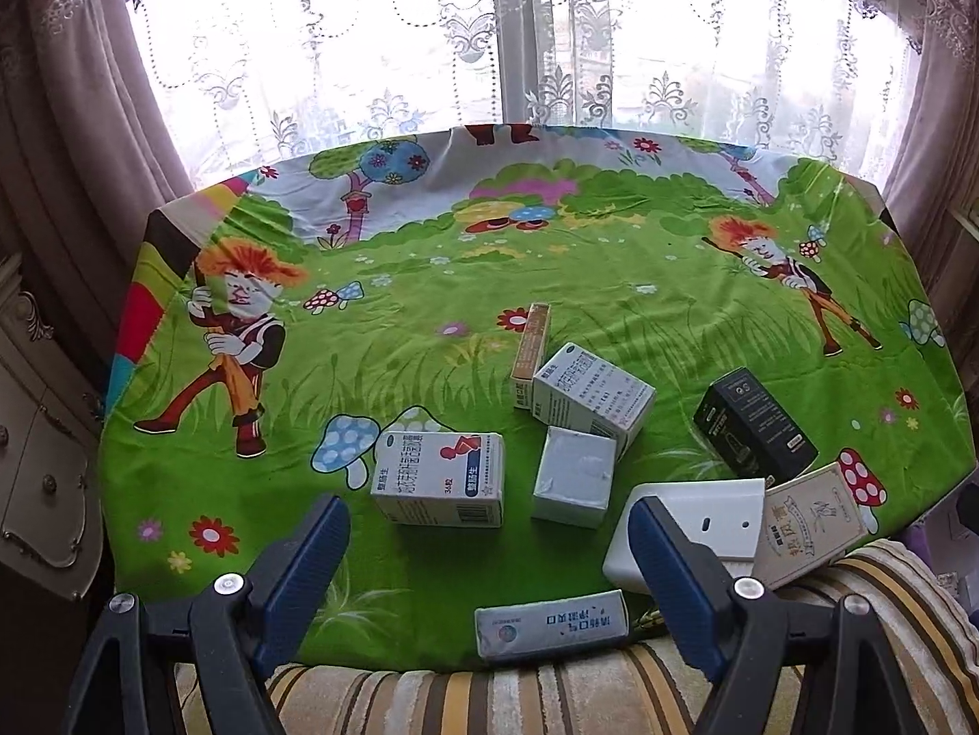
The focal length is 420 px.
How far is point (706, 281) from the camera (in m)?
0.379
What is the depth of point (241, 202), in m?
0.432
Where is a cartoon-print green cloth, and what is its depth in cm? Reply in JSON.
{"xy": [325, 302], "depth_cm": 39.3}
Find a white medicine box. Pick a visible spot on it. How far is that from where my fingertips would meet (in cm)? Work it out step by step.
Where the fingertips would meet: at (486, 494), depth ~ 13.1 cm
White medicine box: at (571, 490), depth ~ 21.4 cm
Ahead = object depth - fingertip depth = 21.4 - 13.1 = 8.3 cm
Right of the fingertips ~ 4.5 cm
Down from the fingertips ~ 2.1 cm
Total distance = sqrt(ahead**2 + right**2 + down**2) = sqrt(8.3**2 + 4.5**2 + 2.1**2) = 9.7 cm
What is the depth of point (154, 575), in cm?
18.9
